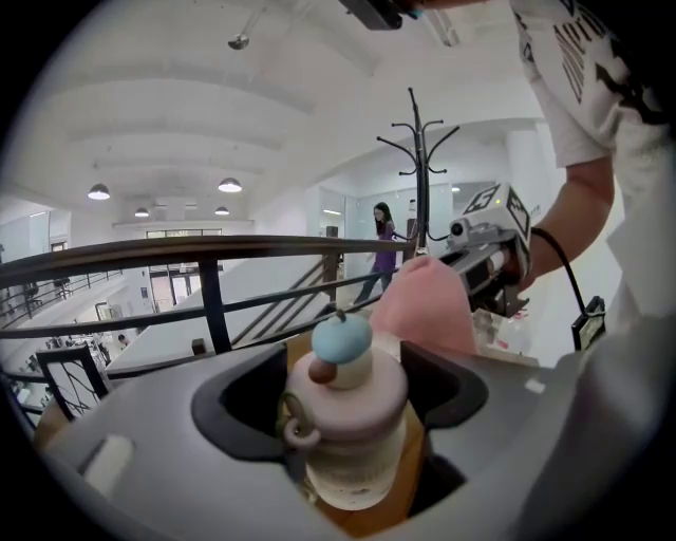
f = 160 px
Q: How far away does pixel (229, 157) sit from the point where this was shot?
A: 3.23 m.
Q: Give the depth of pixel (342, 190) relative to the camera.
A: 3.82 m.
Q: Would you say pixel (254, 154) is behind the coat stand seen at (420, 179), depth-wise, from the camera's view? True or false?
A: True.
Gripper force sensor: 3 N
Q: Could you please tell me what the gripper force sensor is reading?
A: 3 N
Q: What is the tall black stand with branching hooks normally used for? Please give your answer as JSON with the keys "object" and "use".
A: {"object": "coat stand", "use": "hanging coats, hats and bags"}
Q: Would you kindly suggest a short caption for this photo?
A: Gripper view in a bright indoor space
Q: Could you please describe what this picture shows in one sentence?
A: A fisheye view from a gripper shows its dark jaws around a pale container with a pink lid and a blue top, beside a railing in a bright white indoor space where a person in purple stands in the background and another person holds a similar device on the right.
